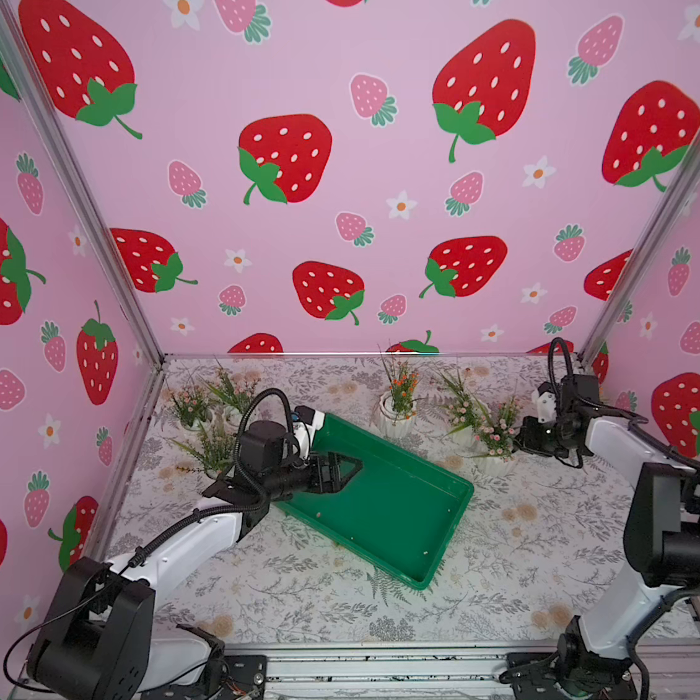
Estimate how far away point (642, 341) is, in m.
1.04
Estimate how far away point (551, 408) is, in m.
0.90
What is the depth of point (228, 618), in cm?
82.2
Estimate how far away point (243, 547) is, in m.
0.90
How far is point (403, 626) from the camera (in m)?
0.81
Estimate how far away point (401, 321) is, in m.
1.19
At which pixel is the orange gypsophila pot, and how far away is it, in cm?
(397, 407), 104.3 cm
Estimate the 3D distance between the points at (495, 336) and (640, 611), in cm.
80.5
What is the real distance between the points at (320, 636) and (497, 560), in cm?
36.7
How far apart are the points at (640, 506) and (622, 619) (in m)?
0.17
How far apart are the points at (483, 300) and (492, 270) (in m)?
0.08
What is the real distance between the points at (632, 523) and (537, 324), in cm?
77.2
